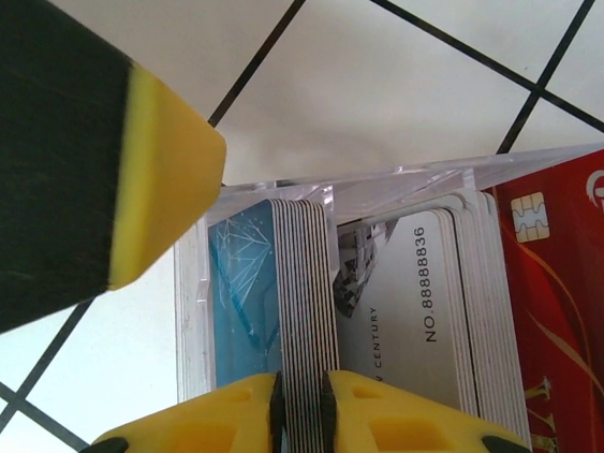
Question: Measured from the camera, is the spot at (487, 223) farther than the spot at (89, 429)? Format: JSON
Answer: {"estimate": false}

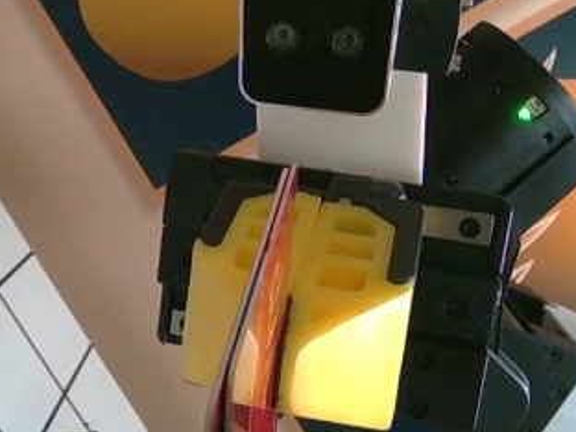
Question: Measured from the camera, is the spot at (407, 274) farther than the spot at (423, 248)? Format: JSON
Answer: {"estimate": false}

